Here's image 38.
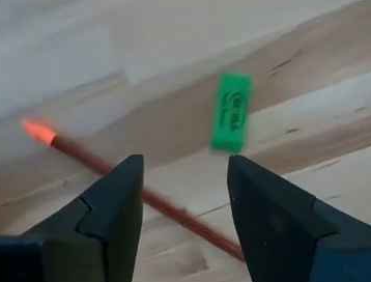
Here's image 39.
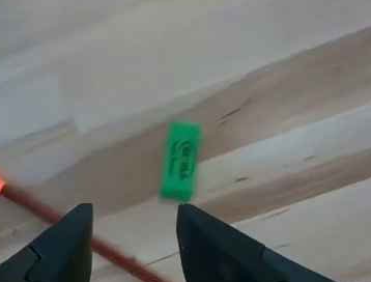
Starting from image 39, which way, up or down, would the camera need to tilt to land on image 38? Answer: Down.
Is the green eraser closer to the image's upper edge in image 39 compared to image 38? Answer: No.
